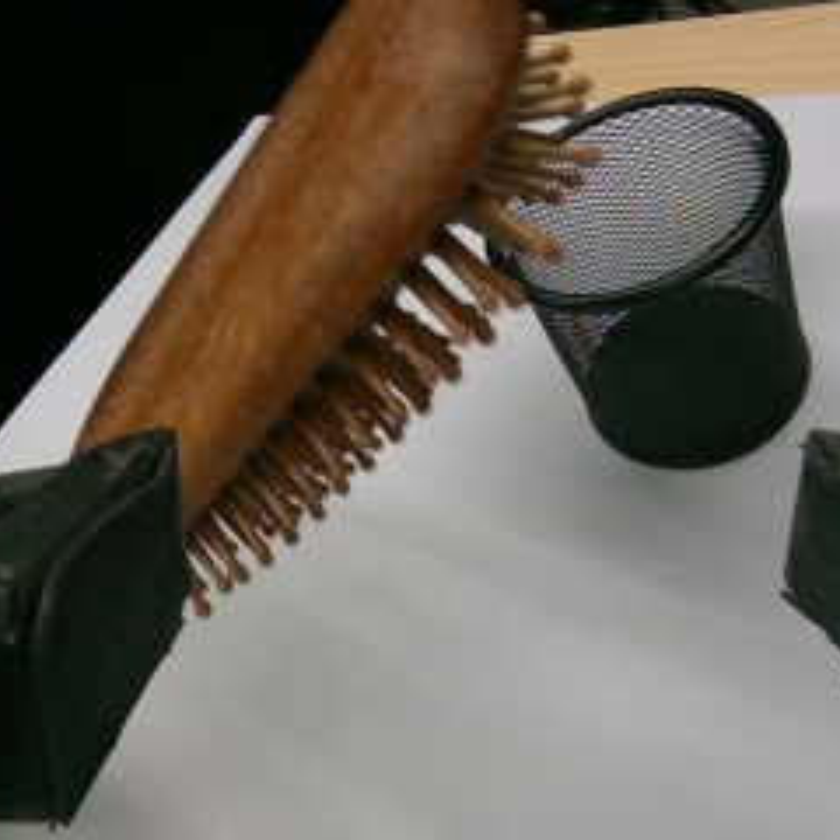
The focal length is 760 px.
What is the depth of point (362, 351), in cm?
15.2
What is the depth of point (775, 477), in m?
0.259
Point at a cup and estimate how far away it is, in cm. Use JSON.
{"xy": [663, 295], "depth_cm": 20.2}
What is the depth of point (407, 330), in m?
0.150
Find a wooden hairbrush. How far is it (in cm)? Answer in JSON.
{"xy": [407, 176], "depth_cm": 13.7}
